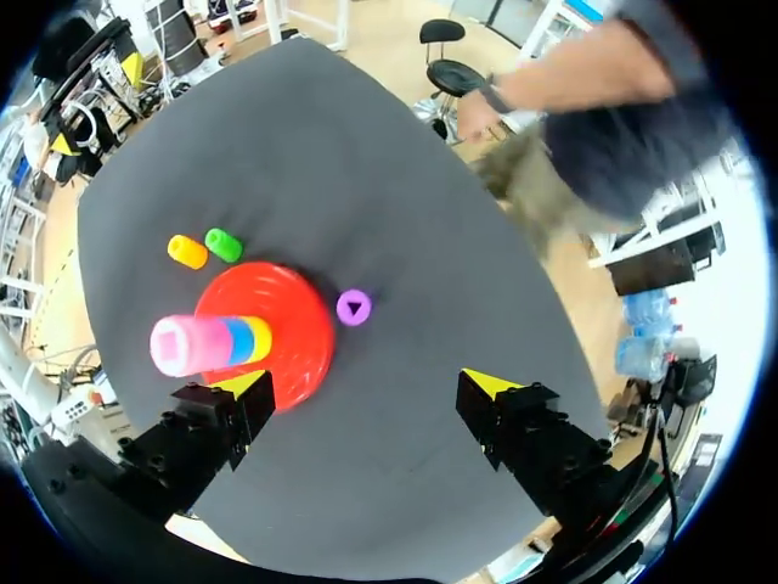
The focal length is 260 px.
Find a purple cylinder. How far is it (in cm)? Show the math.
Location: (354, 308)
Edges: (354, 290), (354, 326)
Apparent span = 326 - 290 = 36 px
Physical span ≈ 3.4 cm
Depth = focal length × physical span / apparent span = 260 × 3.4 / 36 = 24.6 cm
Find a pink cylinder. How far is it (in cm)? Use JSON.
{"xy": [189, 344], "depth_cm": 11.5}
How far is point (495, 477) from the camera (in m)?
0.264
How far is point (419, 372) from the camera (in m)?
0.285
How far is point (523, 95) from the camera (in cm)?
23.5
